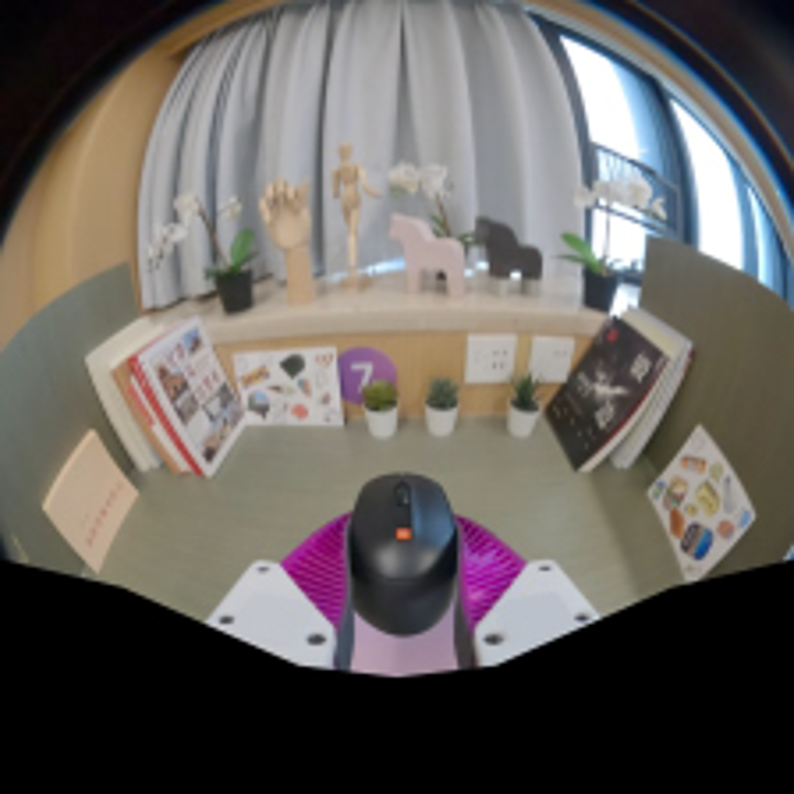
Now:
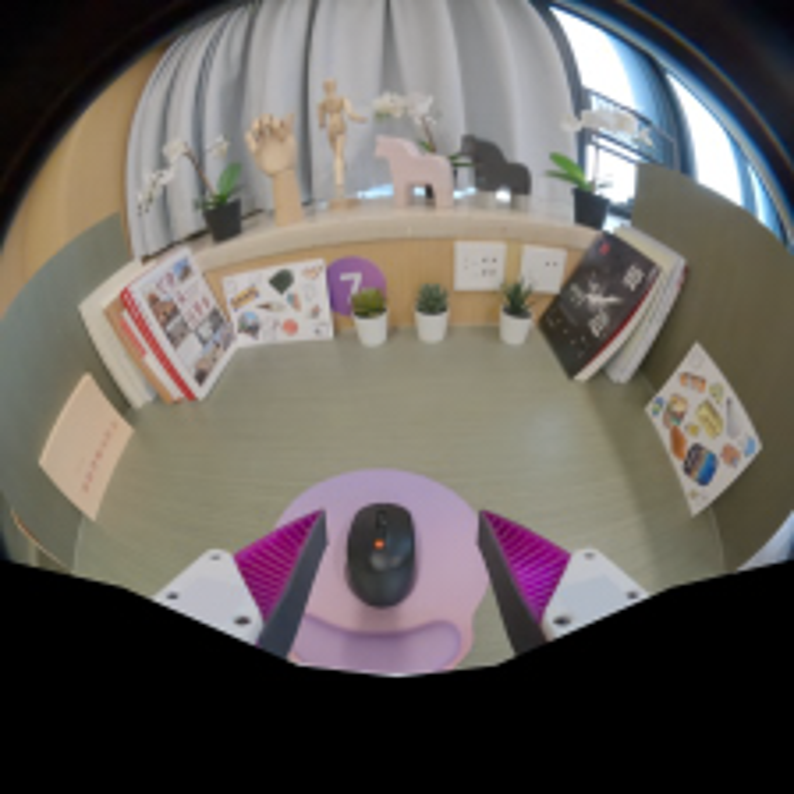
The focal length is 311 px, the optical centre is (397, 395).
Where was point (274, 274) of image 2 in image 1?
[285, 358]
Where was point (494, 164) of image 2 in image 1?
[507, 249]
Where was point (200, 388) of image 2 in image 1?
[207, 465]
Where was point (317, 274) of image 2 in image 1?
[328, 363]
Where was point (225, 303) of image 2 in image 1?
[235, 380]
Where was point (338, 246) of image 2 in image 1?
[350, 335]
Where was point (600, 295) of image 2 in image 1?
[607, 386]
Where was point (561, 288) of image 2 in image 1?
[569, 377]
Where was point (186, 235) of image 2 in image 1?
[196, 295]
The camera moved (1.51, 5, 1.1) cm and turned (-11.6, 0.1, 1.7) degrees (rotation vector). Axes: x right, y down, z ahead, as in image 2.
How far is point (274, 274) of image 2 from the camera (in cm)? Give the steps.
In image 1: (285, 358)
Lens distortion: too large to triangulate
Depth by eye ≈ 50.1 cm
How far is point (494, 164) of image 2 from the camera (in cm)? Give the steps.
In image 1: (507, 249)
Lens distortion: too large to triangulate
Depth by eye ≈ 42.4 cm
